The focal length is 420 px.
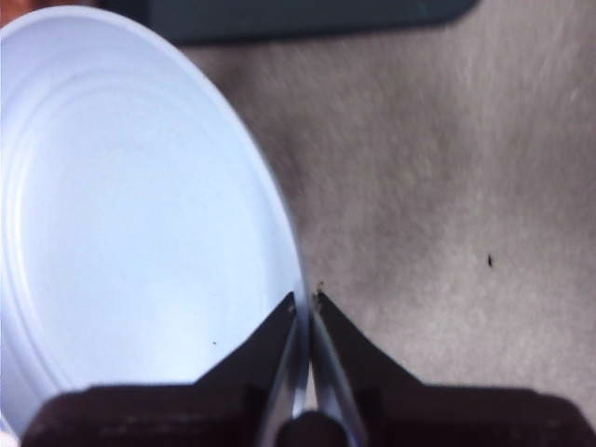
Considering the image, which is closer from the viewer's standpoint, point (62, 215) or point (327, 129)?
point (62, 215)

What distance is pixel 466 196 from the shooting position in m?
0.216

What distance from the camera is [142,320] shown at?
182 mm

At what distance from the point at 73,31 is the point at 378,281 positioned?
178 mm

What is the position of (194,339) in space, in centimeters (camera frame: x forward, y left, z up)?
(17.2, 4.5, -4.8)

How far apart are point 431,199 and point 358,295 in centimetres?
6.6

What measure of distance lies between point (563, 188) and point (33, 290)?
0.258 metres

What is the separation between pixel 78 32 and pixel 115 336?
0.125 m

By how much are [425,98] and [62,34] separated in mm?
170

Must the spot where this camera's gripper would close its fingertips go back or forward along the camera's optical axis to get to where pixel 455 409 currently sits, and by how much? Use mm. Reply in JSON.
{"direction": "back", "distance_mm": 68}

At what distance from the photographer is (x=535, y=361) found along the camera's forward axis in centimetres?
20.0

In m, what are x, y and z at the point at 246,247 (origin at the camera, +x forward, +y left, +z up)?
(0.156, 0.022, -0.009)

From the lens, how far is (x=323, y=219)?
9.64 inches

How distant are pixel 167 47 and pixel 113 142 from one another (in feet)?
0.170

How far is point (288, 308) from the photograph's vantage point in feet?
0.379

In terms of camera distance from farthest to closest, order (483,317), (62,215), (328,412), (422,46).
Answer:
(422,46)
(483,317)
(62,215)
(328,412)

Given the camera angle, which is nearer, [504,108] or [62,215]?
[62,215]

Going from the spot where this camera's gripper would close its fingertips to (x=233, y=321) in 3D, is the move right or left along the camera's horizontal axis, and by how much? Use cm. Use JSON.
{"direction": "left", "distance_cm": 2.9}

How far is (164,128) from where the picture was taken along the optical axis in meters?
0.157

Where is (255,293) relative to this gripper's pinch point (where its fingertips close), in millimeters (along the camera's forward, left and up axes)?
(33, 20, 3)

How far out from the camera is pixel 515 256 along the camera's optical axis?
20.6 centimetres

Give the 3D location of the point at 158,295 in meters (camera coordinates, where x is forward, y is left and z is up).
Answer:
(0.177, 0.062, -0.031)

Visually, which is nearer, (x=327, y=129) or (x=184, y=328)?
(x=184, y=328)

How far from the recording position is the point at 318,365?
4.37 inches

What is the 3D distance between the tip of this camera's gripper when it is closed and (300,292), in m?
0.011

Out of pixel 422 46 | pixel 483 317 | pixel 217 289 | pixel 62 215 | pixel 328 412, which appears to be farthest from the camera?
pixel 422 46

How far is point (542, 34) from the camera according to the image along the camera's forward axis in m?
0.209
